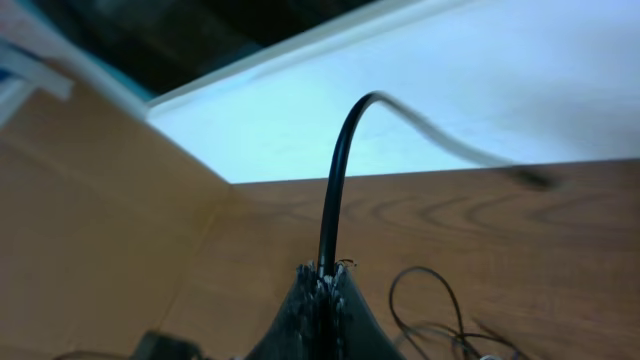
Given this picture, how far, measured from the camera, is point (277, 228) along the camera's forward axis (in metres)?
0.93

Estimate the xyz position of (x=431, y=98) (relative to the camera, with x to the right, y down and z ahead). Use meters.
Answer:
(0.191, -0.134, 0.540)

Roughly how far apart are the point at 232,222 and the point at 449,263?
70.9 centimetres

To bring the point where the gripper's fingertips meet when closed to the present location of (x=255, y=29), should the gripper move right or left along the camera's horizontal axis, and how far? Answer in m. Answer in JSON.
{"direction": "left", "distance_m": 0.117}

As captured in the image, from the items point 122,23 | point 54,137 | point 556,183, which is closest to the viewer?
point 556,183

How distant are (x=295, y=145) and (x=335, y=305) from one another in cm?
75.3

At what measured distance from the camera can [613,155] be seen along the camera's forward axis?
1.709 feet

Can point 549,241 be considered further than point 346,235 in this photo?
No

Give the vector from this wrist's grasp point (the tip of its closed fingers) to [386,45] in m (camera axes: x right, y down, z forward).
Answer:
(0.104, -0.234, 0.388)

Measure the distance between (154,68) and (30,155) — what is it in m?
0.35

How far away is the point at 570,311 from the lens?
45.9 centimetres

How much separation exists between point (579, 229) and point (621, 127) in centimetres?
16.2

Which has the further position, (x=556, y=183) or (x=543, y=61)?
(x=556, y=183)

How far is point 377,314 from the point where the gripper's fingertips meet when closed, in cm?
58.1

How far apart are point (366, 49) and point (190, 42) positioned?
1.351 ft

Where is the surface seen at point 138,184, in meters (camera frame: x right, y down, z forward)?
(-0.518, 0.017, 0.936)

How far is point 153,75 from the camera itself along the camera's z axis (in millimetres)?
842

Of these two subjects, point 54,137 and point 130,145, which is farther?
point 130,145

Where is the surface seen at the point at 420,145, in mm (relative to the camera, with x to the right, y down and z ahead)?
(209, -67, 657)

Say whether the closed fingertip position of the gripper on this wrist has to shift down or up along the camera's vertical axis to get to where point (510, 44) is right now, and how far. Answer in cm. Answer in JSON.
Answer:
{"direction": "up", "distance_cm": 21.0}

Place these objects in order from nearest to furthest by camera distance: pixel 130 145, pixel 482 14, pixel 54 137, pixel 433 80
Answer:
pixel 482 14 < pixel 433 80 < pixel 54 137 < pixel 130 145

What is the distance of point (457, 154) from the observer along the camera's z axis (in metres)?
0.65

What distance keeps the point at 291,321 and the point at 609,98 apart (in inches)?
22.17

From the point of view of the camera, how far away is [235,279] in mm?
907

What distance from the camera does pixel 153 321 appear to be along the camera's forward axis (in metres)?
0.95

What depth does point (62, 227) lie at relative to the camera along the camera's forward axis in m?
0.80

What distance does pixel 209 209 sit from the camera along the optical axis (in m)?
1.12
